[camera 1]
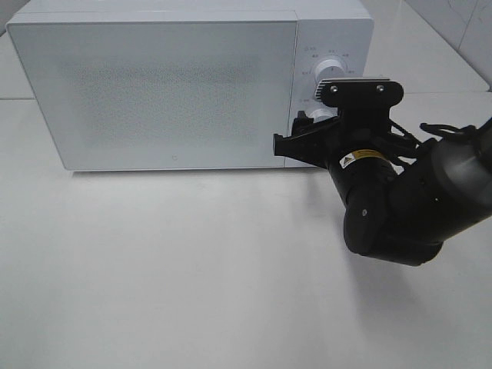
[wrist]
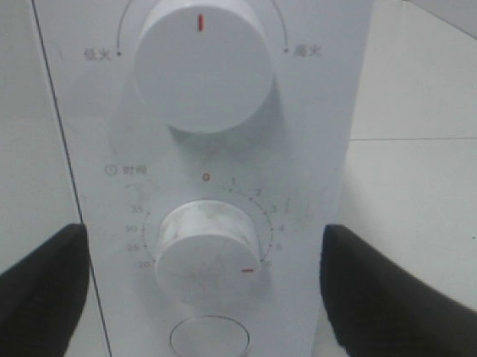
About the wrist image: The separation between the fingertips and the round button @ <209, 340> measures 4.0 in.
